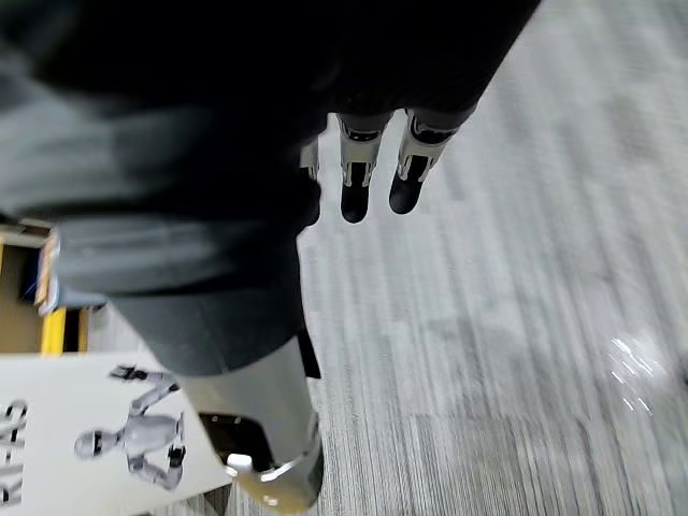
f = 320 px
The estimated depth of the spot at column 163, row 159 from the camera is four centimetres.
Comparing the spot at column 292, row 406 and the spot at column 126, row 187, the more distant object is the spot at column 292, row 406.
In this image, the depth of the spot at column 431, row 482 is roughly forty-nine centimetres.
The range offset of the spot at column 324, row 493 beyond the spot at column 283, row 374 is fifty-nine centimetres.
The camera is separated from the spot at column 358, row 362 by sixty-one centimetres.
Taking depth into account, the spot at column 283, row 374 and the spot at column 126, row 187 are four centimetres apart.
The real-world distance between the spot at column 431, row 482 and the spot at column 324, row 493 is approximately twenty-seven centimetres.
